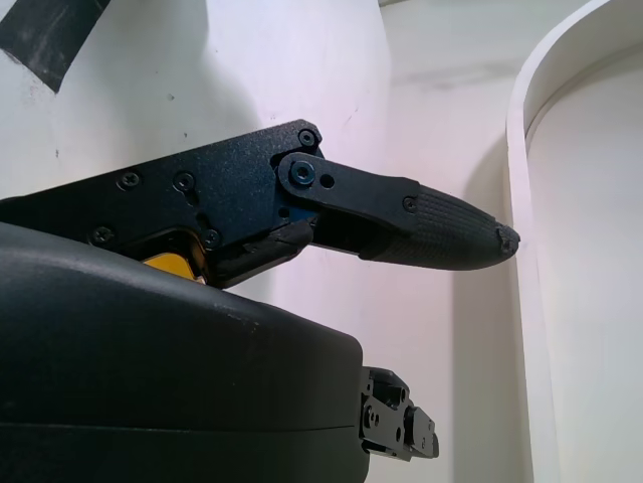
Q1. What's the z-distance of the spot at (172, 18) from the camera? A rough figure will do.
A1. 27 centimeters

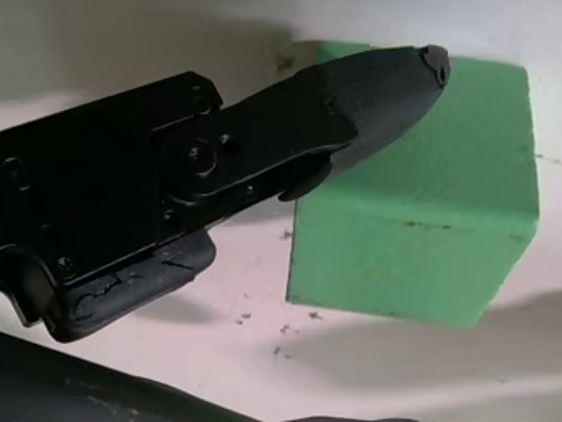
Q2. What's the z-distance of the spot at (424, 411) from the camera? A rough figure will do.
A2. 32 centimeters

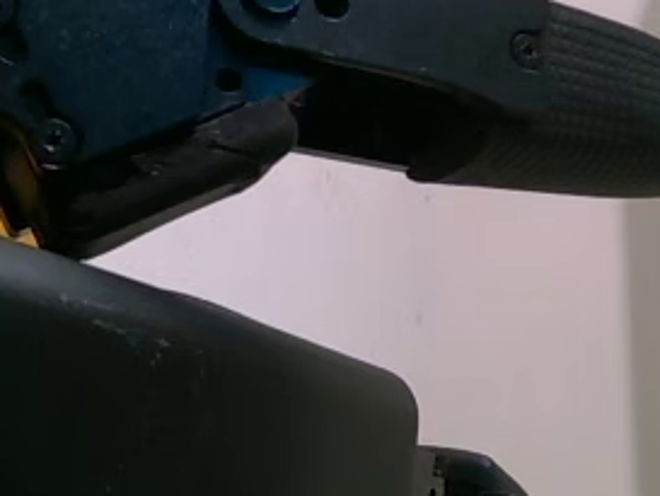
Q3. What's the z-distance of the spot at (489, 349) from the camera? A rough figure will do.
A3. 70 centimeters

